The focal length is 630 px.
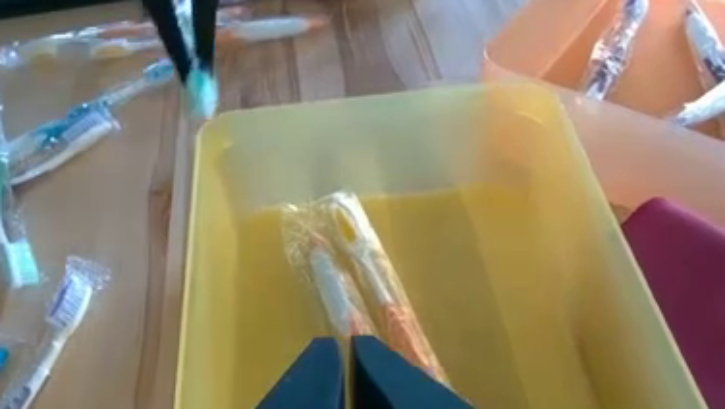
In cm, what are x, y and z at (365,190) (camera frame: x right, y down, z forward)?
(0.1, -0.8, 37.5)

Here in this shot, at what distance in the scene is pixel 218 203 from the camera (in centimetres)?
33.5

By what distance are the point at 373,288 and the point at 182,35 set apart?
158mm

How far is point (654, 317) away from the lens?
24.0 cm

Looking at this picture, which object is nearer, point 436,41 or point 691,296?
point 691,296

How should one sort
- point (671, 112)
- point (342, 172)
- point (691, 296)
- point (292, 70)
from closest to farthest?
1. point (691, 296)
2. point (342, 172)
3. point (671, 112)
4. point (292, 70)

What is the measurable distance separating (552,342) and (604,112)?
0.115 metres

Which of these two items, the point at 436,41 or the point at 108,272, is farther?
the point at 436,41

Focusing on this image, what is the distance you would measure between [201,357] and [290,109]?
0.139 metres

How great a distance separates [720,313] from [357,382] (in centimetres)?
23.4

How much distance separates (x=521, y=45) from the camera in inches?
15.61

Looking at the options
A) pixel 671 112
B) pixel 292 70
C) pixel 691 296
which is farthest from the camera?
pixel 292 70

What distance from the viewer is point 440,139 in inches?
14.06

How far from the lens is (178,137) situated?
16.59 inches

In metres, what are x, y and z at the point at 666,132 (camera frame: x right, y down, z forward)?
(0.141, -0.033, 0.312)

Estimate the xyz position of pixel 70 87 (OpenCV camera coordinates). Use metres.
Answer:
(-0.223, -0.089, 0.460)

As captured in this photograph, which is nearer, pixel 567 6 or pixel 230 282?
pixel 230 282

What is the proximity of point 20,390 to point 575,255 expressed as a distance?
28.1cm

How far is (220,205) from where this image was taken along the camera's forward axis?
0.339 metres

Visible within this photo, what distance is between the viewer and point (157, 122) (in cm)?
43.3

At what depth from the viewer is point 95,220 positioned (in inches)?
14.54

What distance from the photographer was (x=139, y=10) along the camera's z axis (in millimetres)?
535

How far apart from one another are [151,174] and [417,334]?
0.206 m
